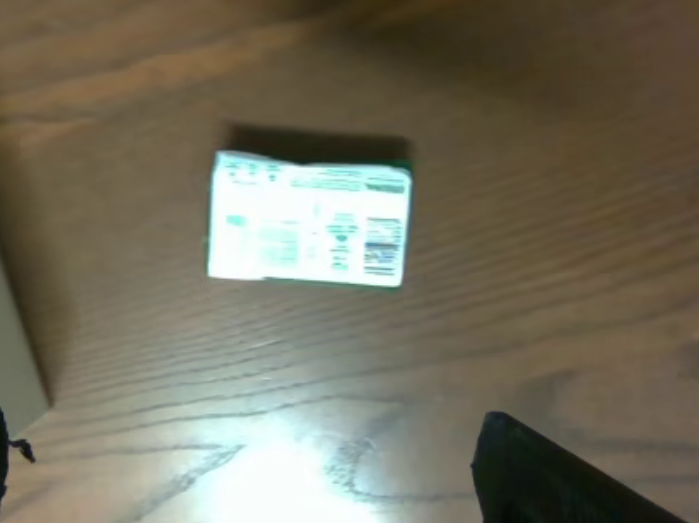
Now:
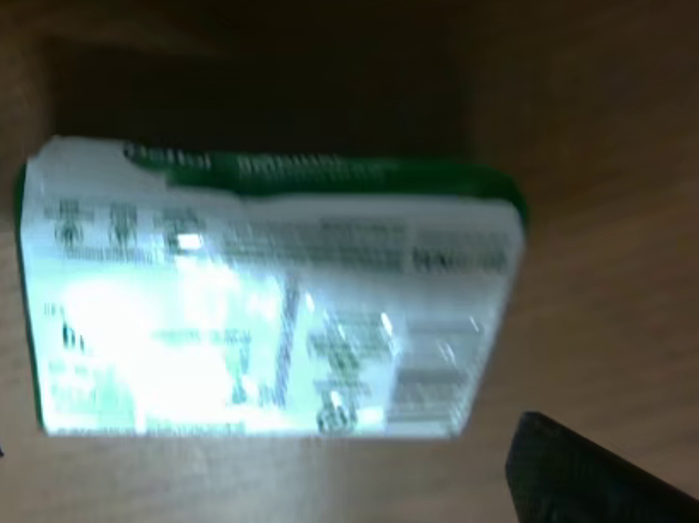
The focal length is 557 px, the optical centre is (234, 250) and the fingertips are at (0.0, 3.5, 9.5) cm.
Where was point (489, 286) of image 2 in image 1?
[398, 199]
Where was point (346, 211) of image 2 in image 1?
[337, 168]
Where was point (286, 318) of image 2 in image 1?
[315, 215]
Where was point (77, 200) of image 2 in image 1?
[236, 163]
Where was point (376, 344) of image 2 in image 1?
[353, 226]
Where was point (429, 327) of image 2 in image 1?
[375, 217]
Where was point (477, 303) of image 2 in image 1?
[395, 206]
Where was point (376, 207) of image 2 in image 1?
[350, 168]
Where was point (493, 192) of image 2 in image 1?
[398, 166]
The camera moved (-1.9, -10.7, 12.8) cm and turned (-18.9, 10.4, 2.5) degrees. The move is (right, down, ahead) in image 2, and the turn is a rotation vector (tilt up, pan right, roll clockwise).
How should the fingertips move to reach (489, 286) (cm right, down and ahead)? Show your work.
Same point in image 1: (398, 199)
Lens distortion: small
Without the rotation = (398, 199) rotated by (18.9, -10.4, -2.5) degrees = (295, 0)
Shift in y = 0 - 286 = -286 px
Pixels from centre = 0 - 250 = -250 px
Depth = (focal length * move down - pixels from centre * move ahead) / shift = (557 * (-10.7) - (-250) * 12.8) / (-286) = (-5959.9 - (-3200)) / (-286) = -2759.9 / (-286) = 9.7 cm
Right of the camera = (x - centre x) * depth / focal length = (489 - 234) * 9.7 / 557 = 4.4 cm
Down from the camera = (y - centre y) * depth / focal length = (286 - 250) * 9.7 / 557 = 0.6 cm
From the fingertips = (right, down, depth) - fingertips = (4.4, 0.6, 9.7) - (0.0, 3.5, 9.5) = (4.4, -2.9, 0.2) cm
Would closing now pinch that exact spot? no
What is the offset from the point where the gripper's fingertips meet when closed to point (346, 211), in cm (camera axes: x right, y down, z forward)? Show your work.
Same point in image 1: (337, 168)
Lens distortion: small
Without the rotation = (337, 168) rotated by (18.9, -10.4, -2.5) degrees = (231, -37)
Shift in y = -37 - 211 = -248 px
Pixels from centre = -37 - 250 = -287 px
Depth = (focal length * move down - pixels from centre * move ahead) / shift = (557 * (-10.7) - (-287) * 12.8) / (-248) = (-5959.9 - (-3673.6)) / (-248) = -2286.3 / (-248) = 9.2 cm
Right of the camera = (x - centre x) * depth / focal length = (346 - 234) * 9.2 / 557 = 1.8 cm
Down from the camera = (y - centre y) * depth / focal length = (211 - 250) * 9.2 / 557 = -0.6 cm
From the fingertips = (right, down, depth) - fingertips = (1.8, -0.6, 9.2) - (0.0, 3.5, 9.5) = (1.8, -4.1, -0.3) cm
Would closing now pinch that exact spot? no
